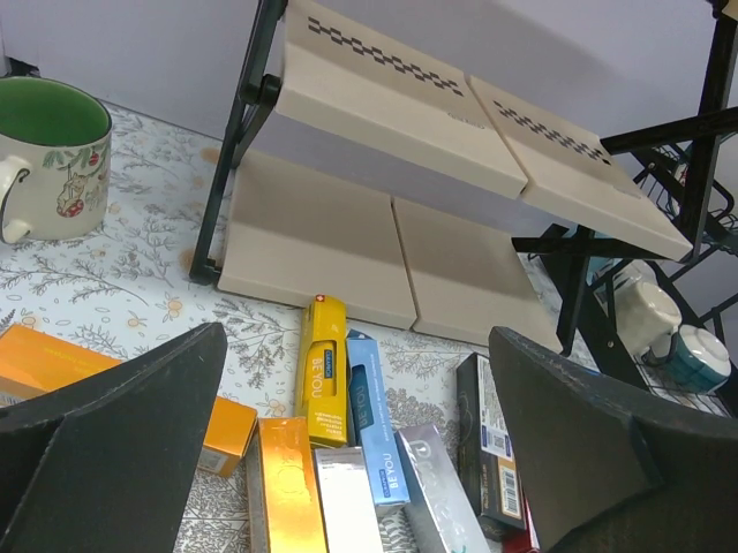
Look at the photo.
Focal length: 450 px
Increasing the gripper's distance from the blue carton seen at (375, 437) requires a lateral move to the left.
Direction to move the gripper sideways, away from the orange carton seen at (39, 363): right.
